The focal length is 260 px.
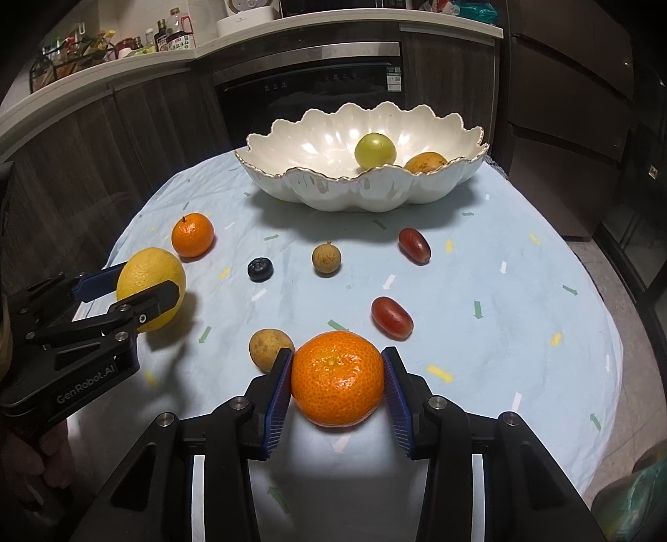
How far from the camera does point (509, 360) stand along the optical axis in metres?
0.125

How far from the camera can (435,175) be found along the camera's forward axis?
0.173 metres

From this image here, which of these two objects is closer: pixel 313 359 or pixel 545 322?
pixel 313 359

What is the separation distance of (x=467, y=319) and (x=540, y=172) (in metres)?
0.899

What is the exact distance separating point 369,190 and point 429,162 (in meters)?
0.070

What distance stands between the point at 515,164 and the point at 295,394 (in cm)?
92.4

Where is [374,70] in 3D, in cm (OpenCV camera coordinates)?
(11.0, -64.2, 55.6)

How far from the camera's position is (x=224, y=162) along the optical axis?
1.343 ft

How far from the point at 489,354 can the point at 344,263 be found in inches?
4.90

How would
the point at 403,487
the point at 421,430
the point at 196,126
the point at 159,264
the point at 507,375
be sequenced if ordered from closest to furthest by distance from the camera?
the point at 421,430, the point at 403,487, the point at 507,375, the point at 159,264, the point at 196,126

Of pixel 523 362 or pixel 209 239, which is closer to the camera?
pixel 523 362

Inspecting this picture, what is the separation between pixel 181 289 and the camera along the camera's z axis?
0.522ft

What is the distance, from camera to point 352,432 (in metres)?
0.115

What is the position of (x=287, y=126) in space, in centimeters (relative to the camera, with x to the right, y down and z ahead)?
(-7.4, -23.5, 32.0)

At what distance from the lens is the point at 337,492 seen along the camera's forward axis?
0.094 meters

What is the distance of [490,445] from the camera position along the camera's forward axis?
57 millimetres

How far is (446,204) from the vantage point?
0.236 m

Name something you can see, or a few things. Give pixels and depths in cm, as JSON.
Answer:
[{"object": "green fruit", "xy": [374, 151], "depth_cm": 25.5}, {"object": "scalloped white bowl", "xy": [334, 190], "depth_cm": 18.6}, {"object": "pale blue tablecloth", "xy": [500, 292], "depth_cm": 15.9}, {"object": "mandarin", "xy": [337, 377], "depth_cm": 9.7}]
